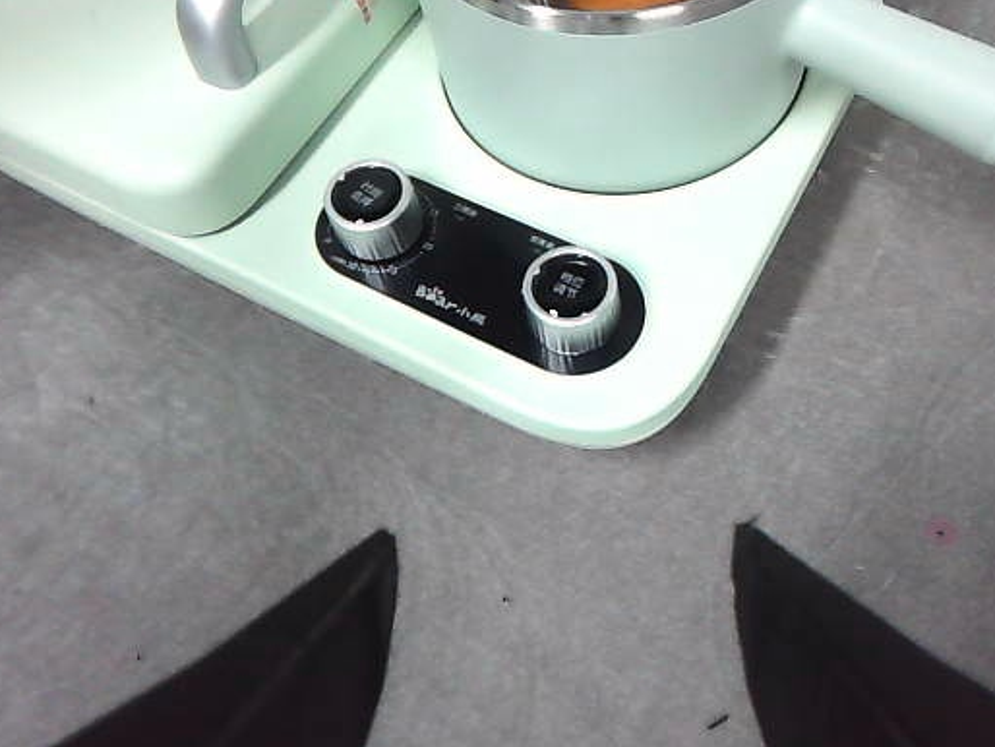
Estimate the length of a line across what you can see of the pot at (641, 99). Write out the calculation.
Physical size: about 17.8 cm
Edge pixels: (434, 39), (970, 39)
Size in pixels = 970 - 434 = 536 px
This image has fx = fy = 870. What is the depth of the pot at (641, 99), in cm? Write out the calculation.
Distance = focal length * physical size / size in pixels = 870 * 17.8 / 536 = 28.9 cm
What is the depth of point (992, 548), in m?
0.320
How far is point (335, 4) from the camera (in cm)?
35.0
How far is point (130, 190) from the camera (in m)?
0.326
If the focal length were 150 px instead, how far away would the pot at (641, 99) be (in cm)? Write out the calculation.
Distance = focal length * physical size / size in pixels = 150 * 17.8 / 536 = 5.0 cm
